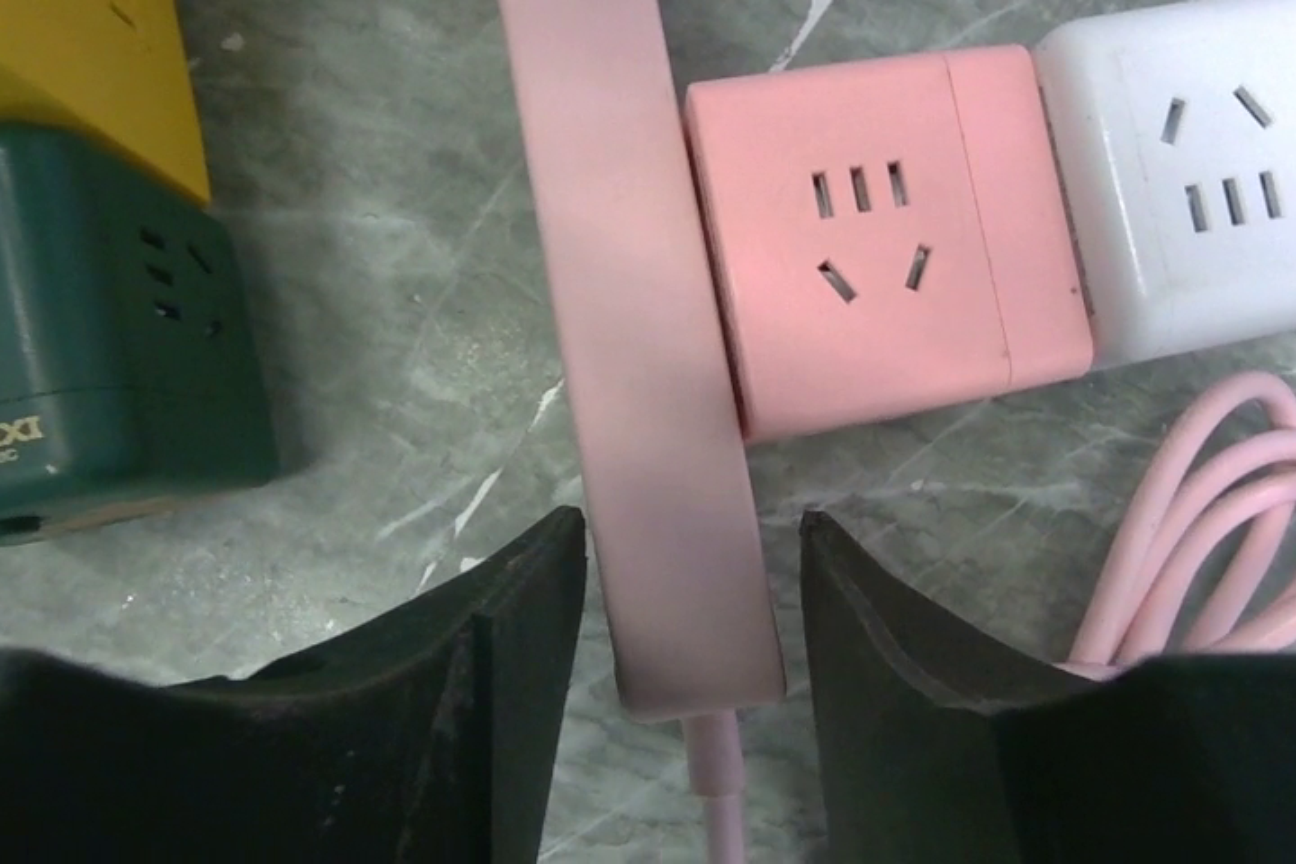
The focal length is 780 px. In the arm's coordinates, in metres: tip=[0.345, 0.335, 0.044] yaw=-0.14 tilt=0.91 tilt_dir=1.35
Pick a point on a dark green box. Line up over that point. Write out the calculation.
Dark green box: pixel (103, 395)
Where the gripper would land: (689, 526)
Gap right in the image ≈ -0.090 m
Gap up in the image ≈ 0.022 m
Image right, in the arm's axes = (cos(yaw), sin(yaw)) = (cos(-0.14), sin(-0.14)) = (0.990, -0.140)
Image up, in the arm's axes = (-sin(yaw), cos(yaw)) = (0.140, 0.990)
Move = gap right × image right + gap up × image up = -0.090 × (0.990, -0.140) + 0.022 × (0.140, 0.990) = (-0.086, 0.034) m
Goal = tip + move = (0.345, 0.335) + (-0.086, 0.034) = (0.259, 0.369) m
Length of the move = √((-0.086)² + 0.034²) = 0.092 m
Lined up to begin with (within 0.02 m)? 0.092 ≥ 0.02, so no
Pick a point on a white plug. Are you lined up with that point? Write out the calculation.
White plug: pixel (1232, 116)
Where the gripper would land: (689, 526)
Gap right in the image ≈ 0.085 m
Gap up in the image ≈ 0.066 m
Image right, in the arm's axes = (cos(yaw), sin(yaw)) = (cos(-0.14), sin(-0.14)) = (0.990, -0.140)
Image up, in the arm's axes = (-sin(yaw), cos(yaw)) = (0.140, 0.990)
Move = gap right × image right + gap up × image up = 0.085 × (0.990, -0.140) + 0.066 × (0.140, 0.990) = (0.093, 0.053) m
Goal = tip + move = (0.345, 0.335) + (0.093, 0.053) = (0.438, 0.388) m
Length of the move = √(0.093² + 0.053²) = 0.107 m
Lined up (within 0.02 m)? 0.107 ≥ 0.02, so no
